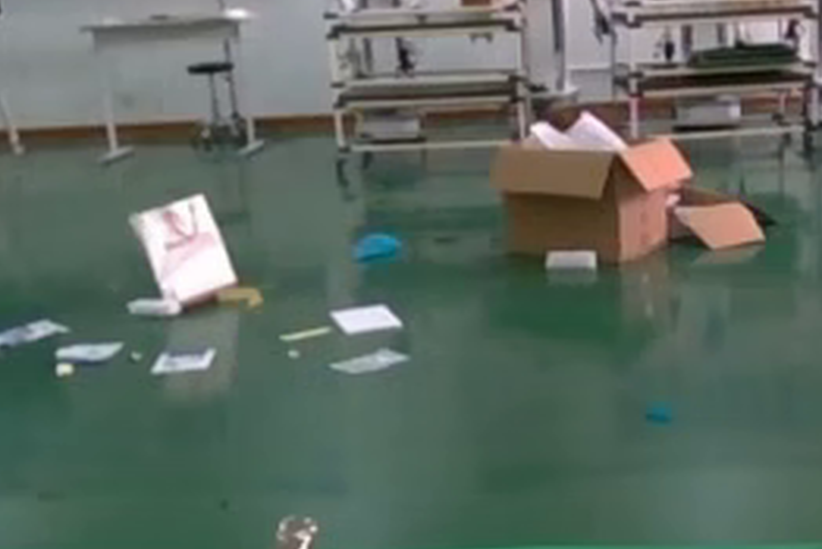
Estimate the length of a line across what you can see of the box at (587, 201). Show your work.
Physical size ≈ 57.5 cm
Endpoints: (504, 203), (667, 200)
Size in the image = √((667 − 504)² + (203 − 200)²) = 163 px
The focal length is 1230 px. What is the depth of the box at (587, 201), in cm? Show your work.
Depth = focal length × physical size / size in the image = 1230 × 57.5 / 163 = 433.9 cm
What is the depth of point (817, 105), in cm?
689.5
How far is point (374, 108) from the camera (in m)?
6.45
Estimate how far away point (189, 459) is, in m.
2.94
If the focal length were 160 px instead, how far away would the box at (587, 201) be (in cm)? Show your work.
Depth = focal length × physical size / size in the image = 160 × 57.5 / 163 = 56.4 cm
